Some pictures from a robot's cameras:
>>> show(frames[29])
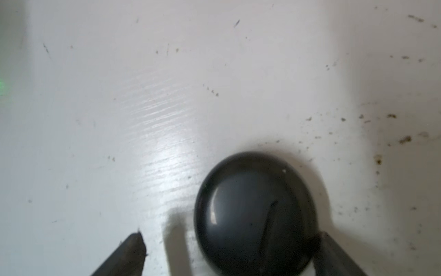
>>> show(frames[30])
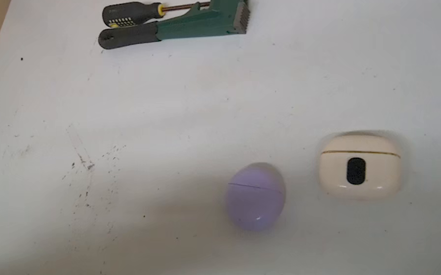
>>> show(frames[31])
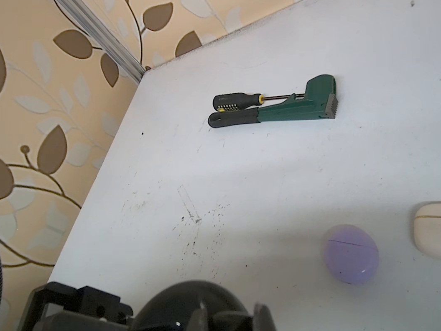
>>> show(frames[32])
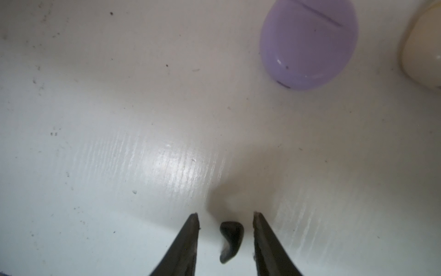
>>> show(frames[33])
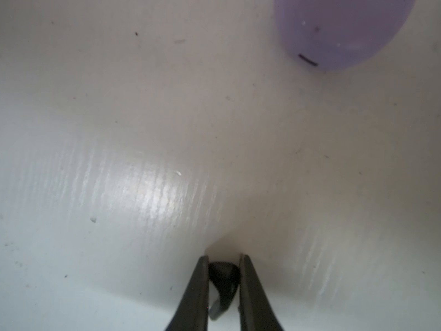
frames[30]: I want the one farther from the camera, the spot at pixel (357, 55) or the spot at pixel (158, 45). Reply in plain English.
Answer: I'd go with the spot at pixel (158, 45).
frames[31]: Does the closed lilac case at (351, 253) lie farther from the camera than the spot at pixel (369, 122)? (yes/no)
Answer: No.
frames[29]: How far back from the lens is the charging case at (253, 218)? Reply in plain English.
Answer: The camera is 9.0 cm from the charging case at (253, 218).
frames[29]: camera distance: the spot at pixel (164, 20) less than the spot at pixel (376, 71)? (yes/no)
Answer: No.
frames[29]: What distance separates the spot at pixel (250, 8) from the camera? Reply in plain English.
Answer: 10.9 cm from the camera.
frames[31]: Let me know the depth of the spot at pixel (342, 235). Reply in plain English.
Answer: Looks like 29.1 cm.
